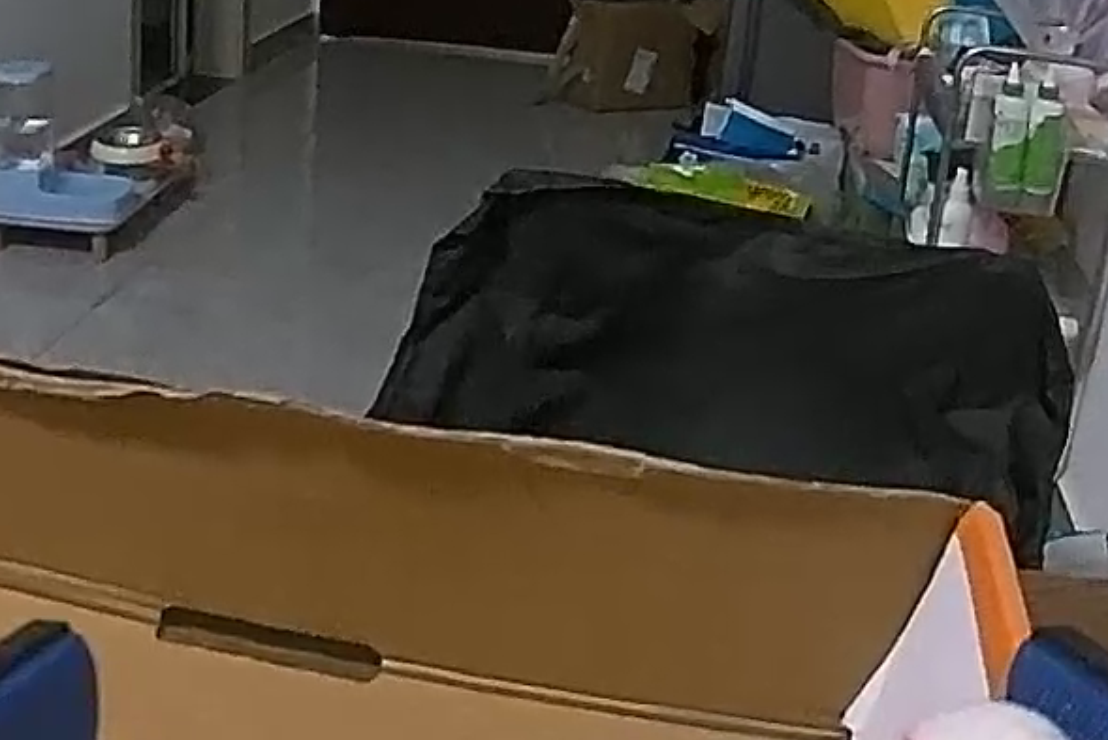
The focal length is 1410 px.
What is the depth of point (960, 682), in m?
0.258
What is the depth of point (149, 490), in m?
0.333
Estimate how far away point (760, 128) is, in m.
2.710
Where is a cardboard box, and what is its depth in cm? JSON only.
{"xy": [307, 599], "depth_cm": 33.5}
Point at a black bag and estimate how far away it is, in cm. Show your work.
Position in the image: (601, 311)
Edges: (423, 278), (1066, 420)
Size in the image = sqrt((1066 - 423)^2 + (420 - 278)^2) = 658 px
Physical size: about 49.3 cm
Depth = focal length * physical size / size in the image = 1410 * 49.3 / 658 = 105.6 cm
